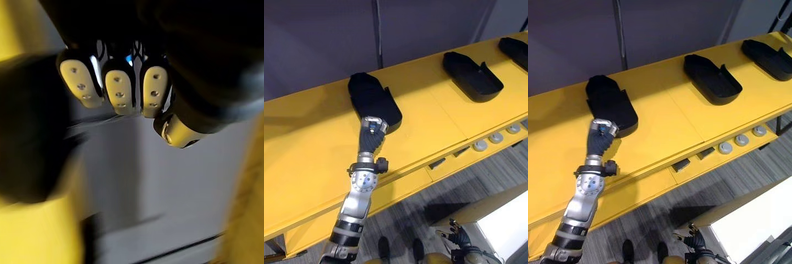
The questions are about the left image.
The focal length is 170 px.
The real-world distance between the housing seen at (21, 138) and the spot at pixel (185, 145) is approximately 112 mm.
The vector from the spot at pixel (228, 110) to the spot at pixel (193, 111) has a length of 14 mm.
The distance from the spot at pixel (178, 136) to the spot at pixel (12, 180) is 117 mm.
